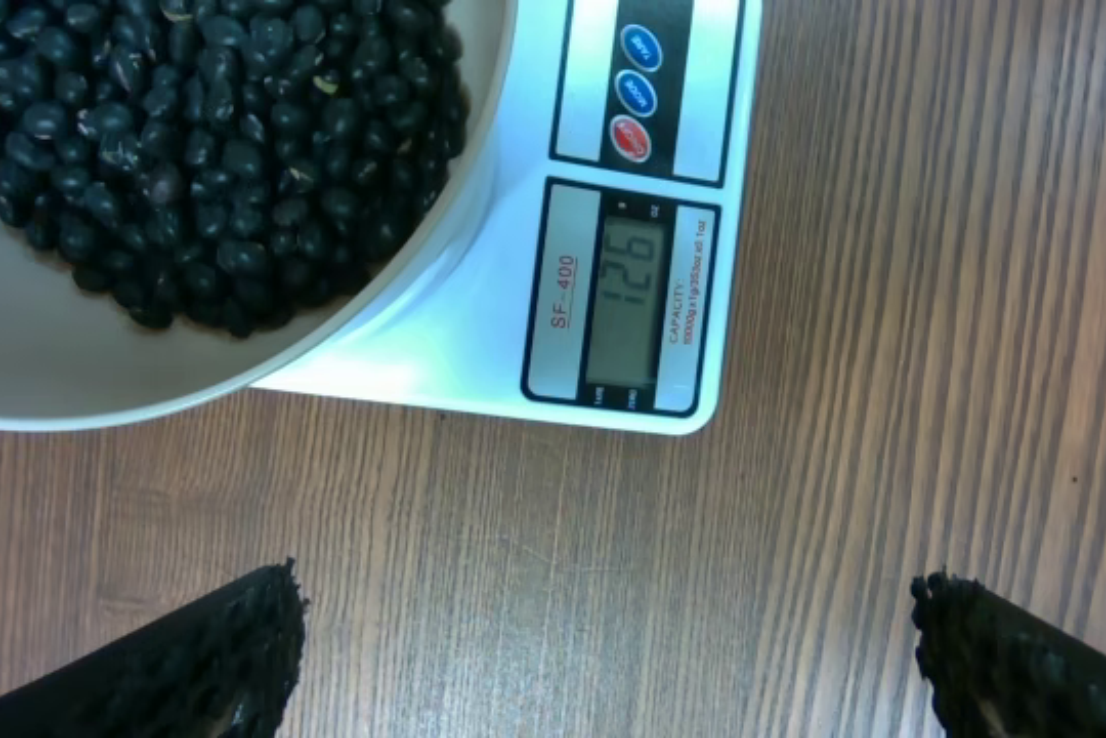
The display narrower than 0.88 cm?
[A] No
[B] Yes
A
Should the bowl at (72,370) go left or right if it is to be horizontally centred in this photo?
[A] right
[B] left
A
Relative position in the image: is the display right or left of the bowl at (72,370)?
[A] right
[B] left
A
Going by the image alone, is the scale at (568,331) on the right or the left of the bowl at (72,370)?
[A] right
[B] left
A
